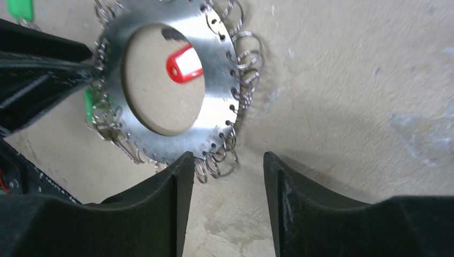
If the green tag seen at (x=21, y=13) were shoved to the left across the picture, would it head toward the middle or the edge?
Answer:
The edge.
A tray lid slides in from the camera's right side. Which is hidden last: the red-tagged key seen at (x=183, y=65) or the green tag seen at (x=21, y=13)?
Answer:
The green tag.
